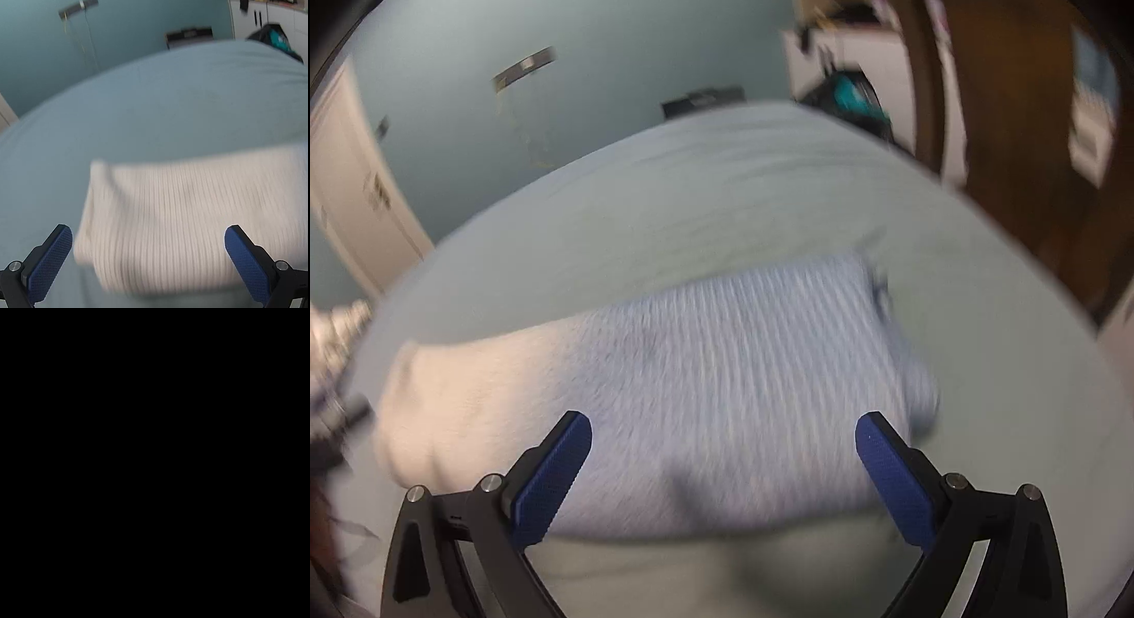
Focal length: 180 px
> Quick one: depth of the pale blue-green sheet near 145,109?
43.8 cm.
> Quick one: depth of pixel 151,66?
61.0 cm.
> Quick one: depth of pixel 20,204?
33.6 cm.
